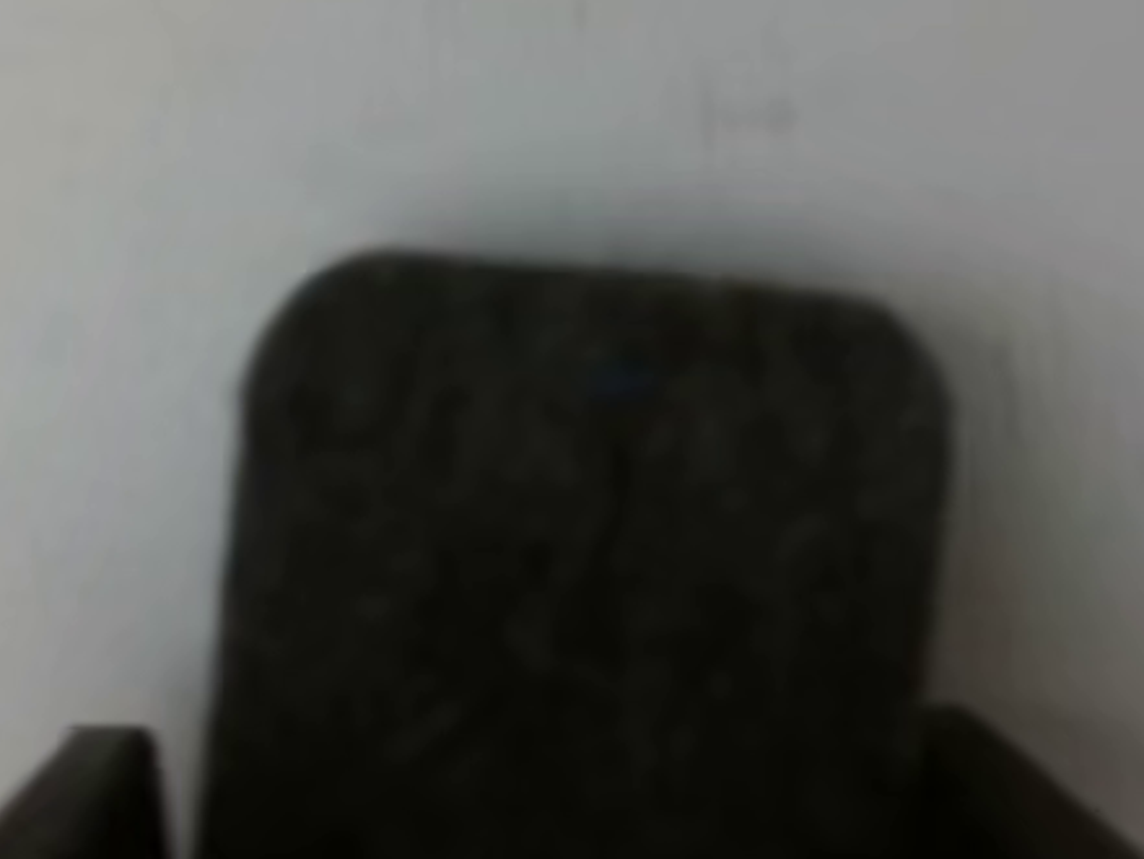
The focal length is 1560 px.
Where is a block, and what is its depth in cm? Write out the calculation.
Location: (590, 556)
Opposite edges: (222, 630), (920, 682)
Apparent size = √((920 - 222)² + (682 - 630)²) = 700 px
Physical size ≈ 4.6 cm
Distance = focal length · physical size / apparent size = 1560 · 4.6 / 700 = 10.3 cm
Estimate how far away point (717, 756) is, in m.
0.102
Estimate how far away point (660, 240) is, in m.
0.116
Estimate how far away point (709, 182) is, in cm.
11.6
